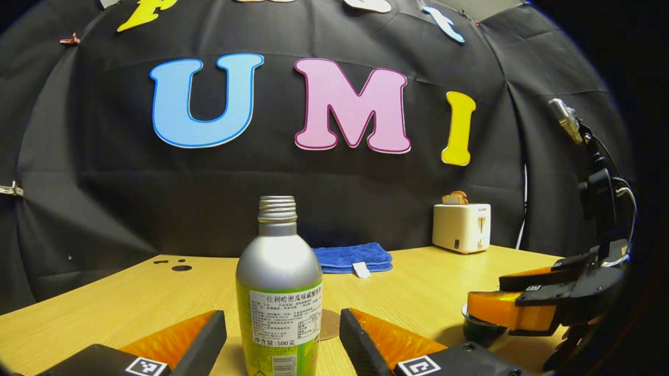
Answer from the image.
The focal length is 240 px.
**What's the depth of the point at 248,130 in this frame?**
about 59cm

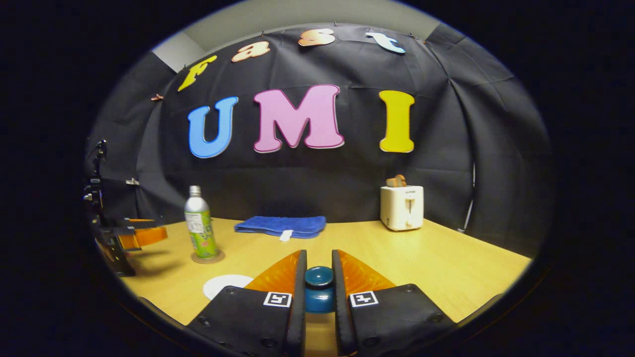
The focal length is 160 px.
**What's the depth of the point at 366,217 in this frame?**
about 71cm

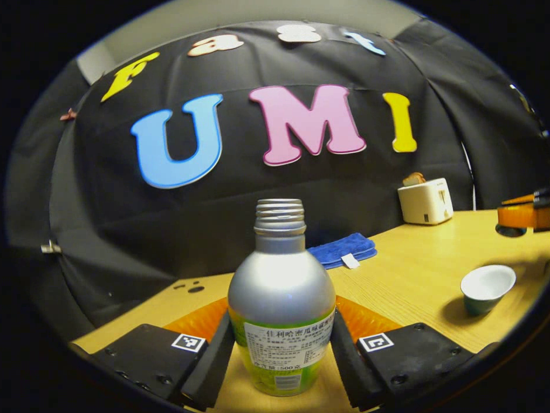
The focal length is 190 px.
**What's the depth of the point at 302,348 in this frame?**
about 7cm

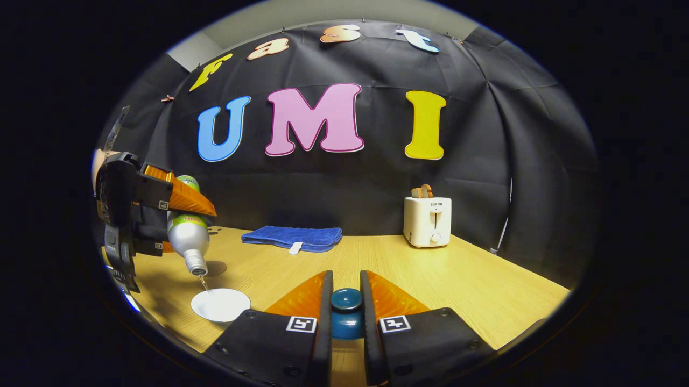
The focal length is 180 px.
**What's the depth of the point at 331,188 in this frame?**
about 66cm

